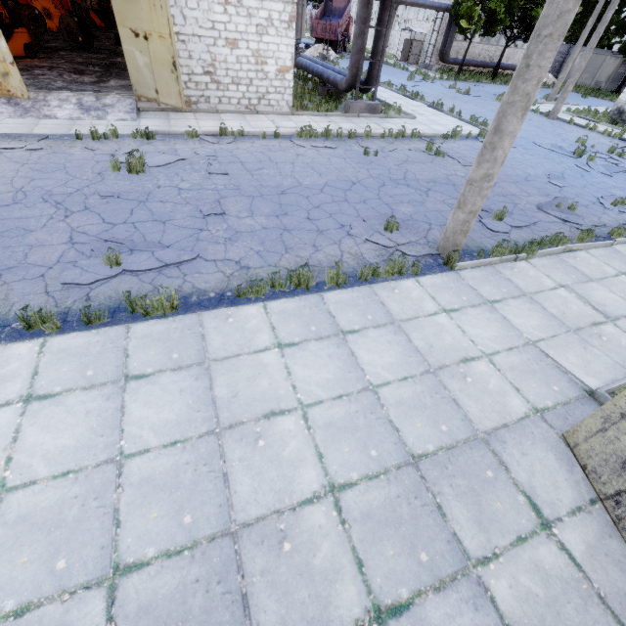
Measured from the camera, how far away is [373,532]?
3016 mm

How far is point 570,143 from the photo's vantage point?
16.1m

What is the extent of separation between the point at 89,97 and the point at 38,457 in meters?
14.0

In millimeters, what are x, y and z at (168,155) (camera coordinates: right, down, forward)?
(-4321, -4731, 9375)

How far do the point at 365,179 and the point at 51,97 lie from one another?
11820 mm

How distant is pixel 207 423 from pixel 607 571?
4.25 m

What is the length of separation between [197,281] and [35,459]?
3115 mm

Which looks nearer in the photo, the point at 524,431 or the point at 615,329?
the point at 524,431

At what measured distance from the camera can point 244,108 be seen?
13930 mm

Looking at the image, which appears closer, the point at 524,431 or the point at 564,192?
the point at 524,431

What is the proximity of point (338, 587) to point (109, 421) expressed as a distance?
289 centimetres

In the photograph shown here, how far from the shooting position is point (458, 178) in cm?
1049

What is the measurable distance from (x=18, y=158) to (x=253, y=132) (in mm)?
6950

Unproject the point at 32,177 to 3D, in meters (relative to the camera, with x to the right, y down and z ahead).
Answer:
(-6.70, -3.24, 7.48)

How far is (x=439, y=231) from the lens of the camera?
7629 millimetres

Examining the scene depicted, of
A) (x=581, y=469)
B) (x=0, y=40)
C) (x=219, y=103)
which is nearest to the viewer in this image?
(x=581, y=469)

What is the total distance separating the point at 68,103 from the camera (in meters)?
11.3

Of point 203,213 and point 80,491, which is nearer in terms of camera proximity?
point 80,491

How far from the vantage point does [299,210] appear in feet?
25.1

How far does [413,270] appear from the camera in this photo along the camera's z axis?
6145 mm

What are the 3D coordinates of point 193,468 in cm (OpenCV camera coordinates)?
(-125, 162, 326)

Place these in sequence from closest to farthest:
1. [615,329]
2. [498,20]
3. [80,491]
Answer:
[80,491] < [615,329] < [498,20]

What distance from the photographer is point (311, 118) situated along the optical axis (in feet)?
46.7
